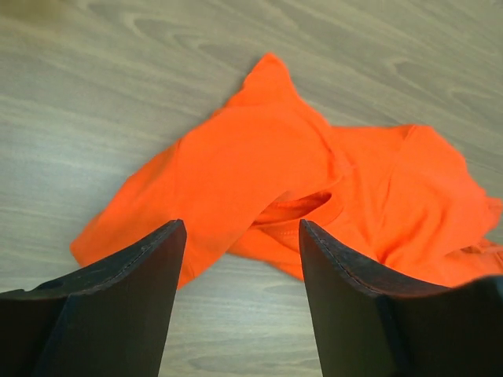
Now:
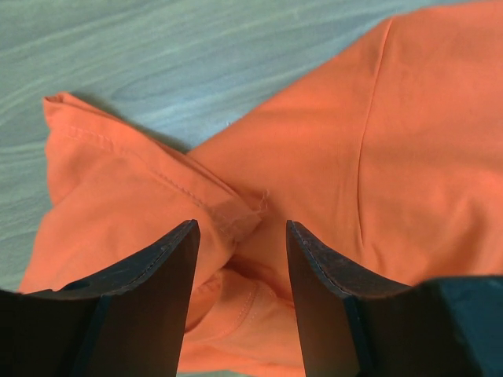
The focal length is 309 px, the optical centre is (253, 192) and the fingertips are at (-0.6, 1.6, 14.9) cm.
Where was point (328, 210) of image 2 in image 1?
[375, 185]
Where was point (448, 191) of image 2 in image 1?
[418, 197]
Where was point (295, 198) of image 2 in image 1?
[365, 172]
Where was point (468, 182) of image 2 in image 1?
[425, 197]
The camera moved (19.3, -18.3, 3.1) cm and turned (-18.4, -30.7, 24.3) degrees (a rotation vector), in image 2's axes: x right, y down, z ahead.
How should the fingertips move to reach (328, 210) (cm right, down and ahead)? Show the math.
Match in image 1: (375, 185)
Lens distortion: small
With the camera's turn undone = (375, 185) rotated by (18.4, 30.7, -24.3) degrees = (628, -89)
Disparity in x = 628 − 328 = 300 px
Pixels from centre = 628 − 253 = 375 px
Depth = (focal length × move right − pixels from centre × move ahead) / disparity = (309 × 19.3 − 375 × 3.1) / 300 = (5963.7 − 1162.5) / 300 = 4801.2 / 300 = 16.0 cm
Right of the camera = (x − centre x) × depth / focal length = (328 − 253) × 16.0 / 309 = 3.9 cm
Down from the camera = (y − centre y) × depth / focal length = (210 − 192) × 16.0 / 309 = 0.9 cm
Offset = (right, down, depth) − fingertips = (3.9, 0.9, 16.0) − (-0.6, 1.6, 14.9) = (4.5, -0.7, 1.1) cm
Between the fingers? maybe
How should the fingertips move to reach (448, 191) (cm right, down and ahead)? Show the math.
Match in image 1: (418, 197)
Lens distortion: small
With the camera's turn undone = (418, 197) rotated by (18.4, 30.7, -24.3) degrees = (752, -132)
Disparity in y = -132 − 191 = -323 px
Pixels from centre = -132 − 192 = -324 px
Depth = (focal length × move down − pixels from centre × move ahead) / disparity = (309 × (-18.3) − (-324) × 3.1) / (-323) = (-5654.7 − (-1004.4)) / (-323) = -4650.3 / (-323) = 14.4 cm
Right of the camera = (x − centre x) × depth / focal length = (448 − 253) × 14.4 / 309 = 9.1 cm
Down from the camera = (y − centre y) × depth / focal length = (191 − 192) × 14.4 / 309 = 0.0 cm
Offset = (right, down, depth) − fingertips = (9.1, 0.0, 14.4) − (-0.6, 1.6, 14.9) = (9.7, -1.6, -0.5) cm
Between the fingers? no
